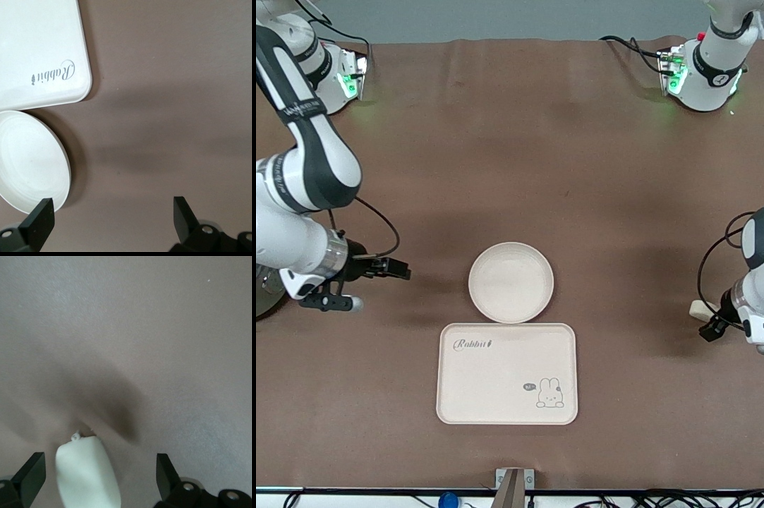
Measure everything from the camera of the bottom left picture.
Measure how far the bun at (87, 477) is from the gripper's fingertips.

20 mm

